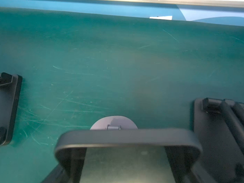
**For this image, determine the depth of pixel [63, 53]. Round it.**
9 inches or so.

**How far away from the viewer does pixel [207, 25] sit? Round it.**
Estimated at 8 inches.

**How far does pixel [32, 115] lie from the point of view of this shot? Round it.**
Maybe 8 inches.

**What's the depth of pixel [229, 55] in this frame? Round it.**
It's roughly 8 inches from the lens.

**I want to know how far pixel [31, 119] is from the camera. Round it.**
About 8 inches.

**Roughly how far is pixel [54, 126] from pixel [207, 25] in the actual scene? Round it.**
I get 13 inches.

